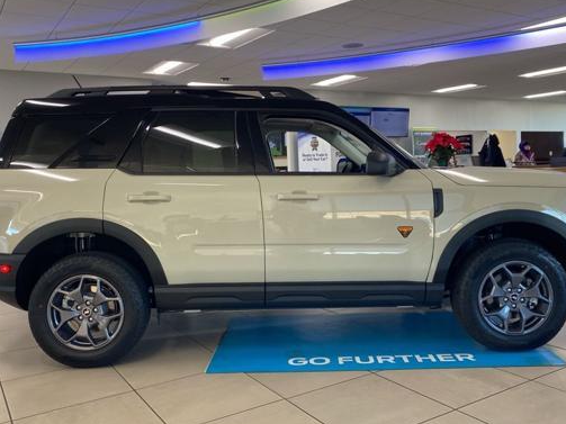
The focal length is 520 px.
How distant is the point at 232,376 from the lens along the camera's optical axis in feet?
10.0

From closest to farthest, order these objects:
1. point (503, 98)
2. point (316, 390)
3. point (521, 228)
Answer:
point (316, 390), point (521, 228), point (503, 98)

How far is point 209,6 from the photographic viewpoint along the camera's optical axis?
271 inches

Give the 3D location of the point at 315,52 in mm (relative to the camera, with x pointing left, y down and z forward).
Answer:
(-616, -3011, 9740)

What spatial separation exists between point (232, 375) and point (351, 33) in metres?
6.62

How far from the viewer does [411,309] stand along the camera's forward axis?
4.31 m

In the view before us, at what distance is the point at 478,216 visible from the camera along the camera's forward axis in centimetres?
311

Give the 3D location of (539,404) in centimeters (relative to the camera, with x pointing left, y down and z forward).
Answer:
(-126, 95, 257)

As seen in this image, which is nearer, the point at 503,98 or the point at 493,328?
the point at 493,328

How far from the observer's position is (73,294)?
10.3 feet

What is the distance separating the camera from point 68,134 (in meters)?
3.19

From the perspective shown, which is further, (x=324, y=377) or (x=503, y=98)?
(x=503, y=98)

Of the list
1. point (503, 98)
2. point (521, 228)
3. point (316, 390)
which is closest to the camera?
point (316, 390)

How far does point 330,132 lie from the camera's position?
11.1ft

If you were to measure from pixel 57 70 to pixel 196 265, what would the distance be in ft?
29.7

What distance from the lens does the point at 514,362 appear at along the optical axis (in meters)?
3.09

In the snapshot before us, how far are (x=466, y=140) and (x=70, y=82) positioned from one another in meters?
10.4

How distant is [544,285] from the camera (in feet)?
10.4

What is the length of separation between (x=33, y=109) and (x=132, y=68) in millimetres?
7939

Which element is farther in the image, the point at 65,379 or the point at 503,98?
the point at 503,98

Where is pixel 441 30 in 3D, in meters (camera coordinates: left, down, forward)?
(-2.59, -2.95, 8.41)

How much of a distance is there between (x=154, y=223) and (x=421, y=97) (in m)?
14.4

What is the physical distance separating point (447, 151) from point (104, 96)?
11.1ft
